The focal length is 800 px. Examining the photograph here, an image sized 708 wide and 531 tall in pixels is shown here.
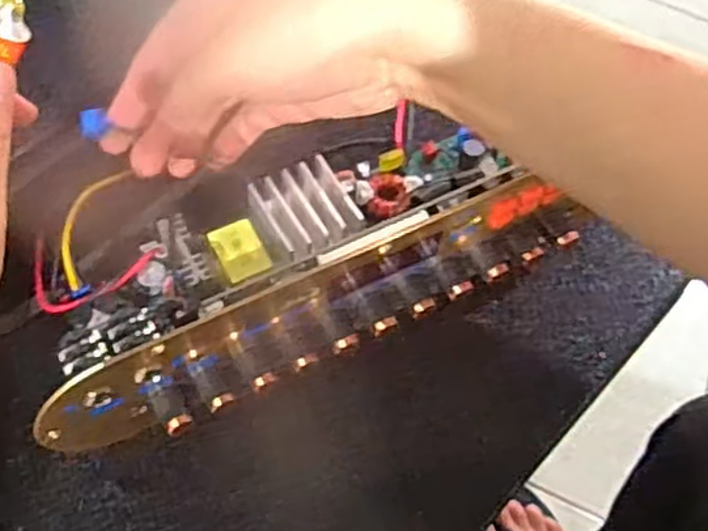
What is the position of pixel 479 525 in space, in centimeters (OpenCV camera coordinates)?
(5.6, 11.9, 38.1)

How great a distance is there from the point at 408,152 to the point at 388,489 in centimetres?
16.2

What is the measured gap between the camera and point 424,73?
0.301m

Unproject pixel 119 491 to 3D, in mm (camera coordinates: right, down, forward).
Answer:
(-100, 96, 336)

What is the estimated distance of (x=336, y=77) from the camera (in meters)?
0.306

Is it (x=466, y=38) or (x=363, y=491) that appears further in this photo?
(x=363, y=491)

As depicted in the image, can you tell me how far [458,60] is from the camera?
0.952ft

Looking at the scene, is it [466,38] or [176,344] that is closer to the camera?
[466,38]

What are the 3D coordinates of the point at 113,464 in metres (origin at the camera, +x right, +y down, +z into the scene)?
(-0.103, 0.085, 0.335)

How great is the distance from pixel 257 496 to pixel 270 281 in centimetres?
10.8

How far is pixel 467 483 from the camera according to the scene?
38.2cm

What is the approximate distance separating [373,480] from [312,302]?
9.2cm

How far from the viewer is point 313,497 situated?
36.9 cm

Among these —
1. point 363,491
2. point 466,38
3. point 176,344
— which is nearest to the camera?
point 466,38

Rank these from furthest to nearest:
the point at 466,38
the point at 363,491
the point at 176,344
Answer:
the point at 363,491, the point at 176,344, the point at 466,38

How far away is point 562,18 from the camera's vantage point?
273mm

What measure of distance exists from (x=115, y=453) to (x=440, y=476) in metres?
0.148

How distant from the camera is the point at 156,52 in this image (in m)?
0.346

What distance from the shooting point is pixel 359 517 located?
373 mm

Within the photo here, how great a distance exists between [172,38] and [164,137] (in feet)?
0.156

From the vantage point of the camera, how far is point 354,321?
0.341 meters

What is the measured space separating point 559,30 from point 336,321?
143 mm

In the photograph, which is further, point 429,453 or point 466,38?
point 429,453
